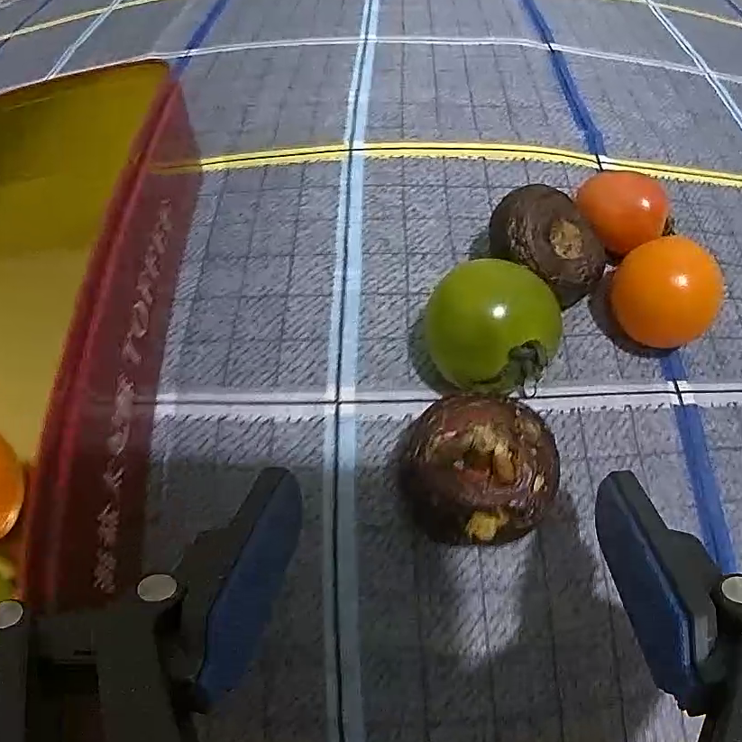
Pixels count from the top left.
[request] 90 millimetres wide hole, the mangosteen at [479, 471] pass or not
[reply] yes
[request] Report the depth value at the mangosteen at [479, 471]. Tell me briefly.
[reply] About 121 millimetres from the camera.
